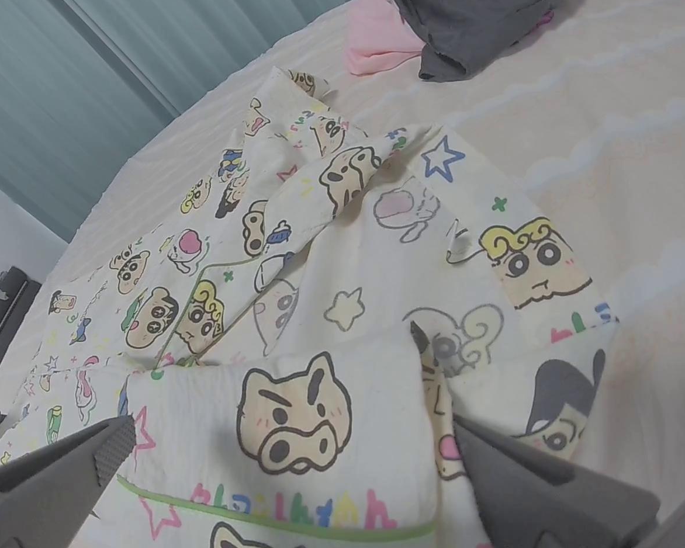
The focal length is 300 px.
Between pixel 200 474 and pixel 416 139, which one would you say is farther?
pixel 416 139

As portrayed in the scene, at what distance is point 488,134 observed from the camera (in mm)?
173

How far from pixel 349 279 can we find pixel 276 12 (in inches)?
58.42

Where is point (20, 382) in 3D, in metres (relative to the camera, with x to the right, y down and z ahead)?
(-0.529, 0.195, 0.307)

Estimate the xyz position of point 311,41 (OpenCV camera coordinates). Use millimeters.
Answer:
(-47, -559, 617)

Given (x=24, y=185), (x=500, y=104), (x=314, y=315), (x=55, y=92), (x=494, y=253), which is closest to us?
(x=494, y=253)

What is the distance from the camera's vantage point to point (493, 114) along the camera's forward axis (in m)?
0.18

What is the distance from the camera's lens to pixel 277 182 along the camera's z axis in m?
0.22

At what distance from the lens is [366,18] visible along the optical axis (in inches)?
11.58

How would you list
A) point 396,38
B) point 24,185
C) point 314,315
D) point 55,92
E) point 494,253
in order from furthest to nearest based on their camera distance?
point 24,185, point 55,92, point 396,38, point 314,315, point 494,253

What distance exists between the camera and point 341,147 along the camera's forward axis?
8.40 inches

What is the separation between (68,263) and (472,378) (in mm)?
919

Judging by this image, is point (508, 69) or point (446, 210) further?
point (508, 69)

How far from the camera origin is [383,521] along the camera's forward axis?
6.9 centimetres

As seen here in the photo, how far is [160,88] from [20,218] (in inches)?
65.93

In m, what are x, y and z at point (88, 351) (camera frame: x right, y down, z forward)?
(-0.263, 0.086, 0.241)

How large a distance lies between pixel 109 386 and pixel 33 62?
200.7cm

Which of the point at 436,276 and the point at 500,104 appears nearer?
the point at 436,276

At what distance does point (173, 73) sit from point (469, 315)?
1.67 m

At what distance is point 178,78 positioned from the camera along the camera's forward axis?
46.39 inches

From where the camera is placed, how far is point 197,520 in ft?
0.28

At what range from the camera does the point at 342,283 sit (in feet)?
0.52

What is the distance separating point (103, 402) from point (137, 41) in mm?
1659
